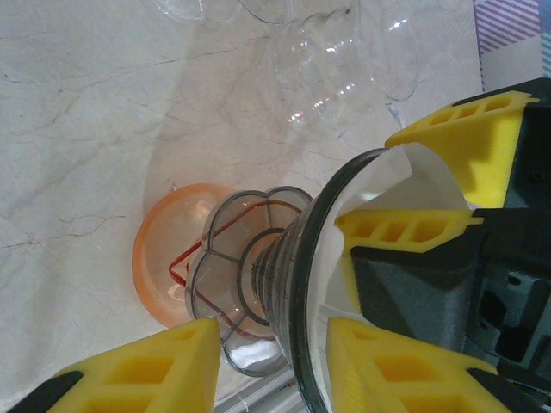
How much should the claw move across and up or down to aim at the white coffee filter located at column 411, row 182 in meters? Reply in plain English.
Aiming the tool tip at the white coffee filter located at column 411, row 182 without moving forward requires 0.050 m right and 0.027 m up.
How big is the gap between the gripper tips and the orange server located at column 159, row 259 in meters? Reply in plain English.
The gap from the gripper tips to the orange server located at column 159, row 259 is around 0.154 m.
How far ahead, along the approach direction, is the white coffee filter located at column 411, row 182 from the gripper fingers in meters? Reply in plain English.
Moving straight along its axis, the tool tip reaches the level of the white coffee filter located at column 411, row 182 after 0.046 m.
